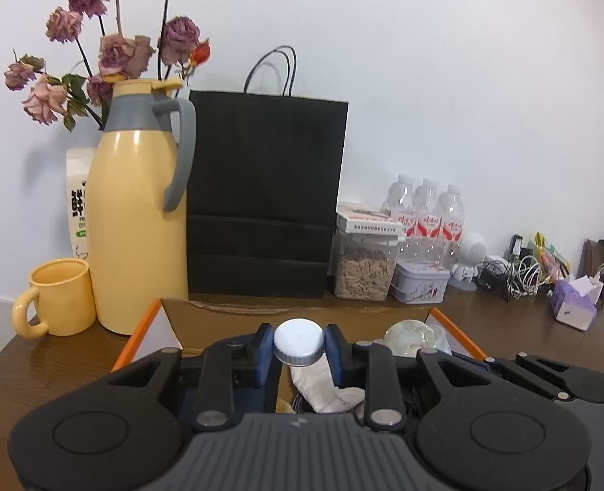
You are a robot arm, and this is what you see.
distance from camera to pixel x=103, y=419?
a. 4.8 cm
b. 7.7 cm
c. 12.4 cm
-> a.
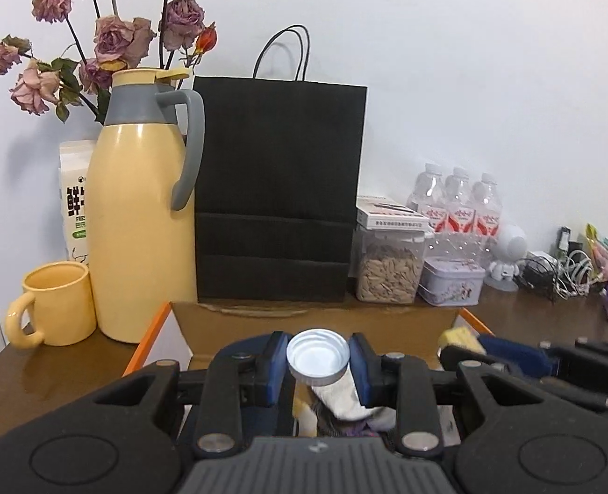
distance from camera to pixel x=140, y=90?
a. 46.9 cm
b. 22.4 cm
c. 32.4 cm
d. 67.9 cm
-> c.
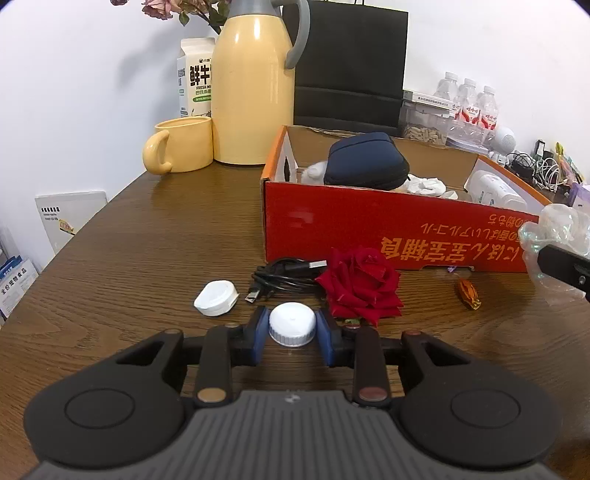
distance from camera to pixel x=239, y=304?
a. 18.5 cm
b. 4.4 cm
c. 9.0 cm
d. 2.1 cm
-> a.
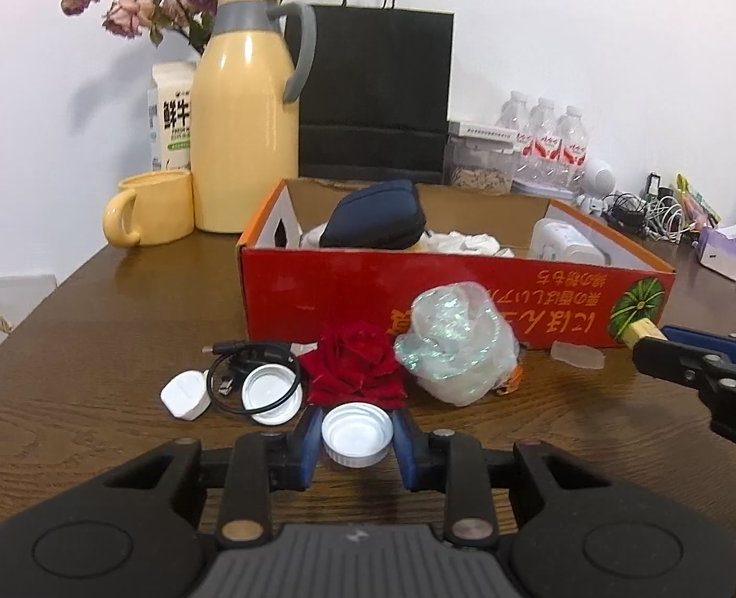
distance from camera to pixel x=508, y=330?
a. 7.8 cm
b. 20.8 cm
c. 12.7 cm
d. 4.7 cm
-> b.
